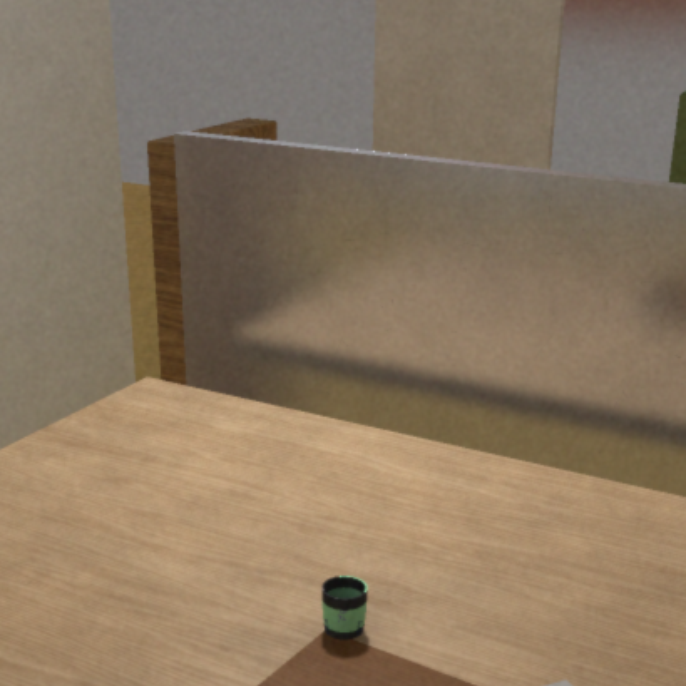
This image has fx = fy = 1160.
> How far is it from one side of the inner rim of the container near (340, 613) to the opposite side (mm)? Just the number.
29
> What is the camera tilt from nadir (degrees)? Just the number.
71
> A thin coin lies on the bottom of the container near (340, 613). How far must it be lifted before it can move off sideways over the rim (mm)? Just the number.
30
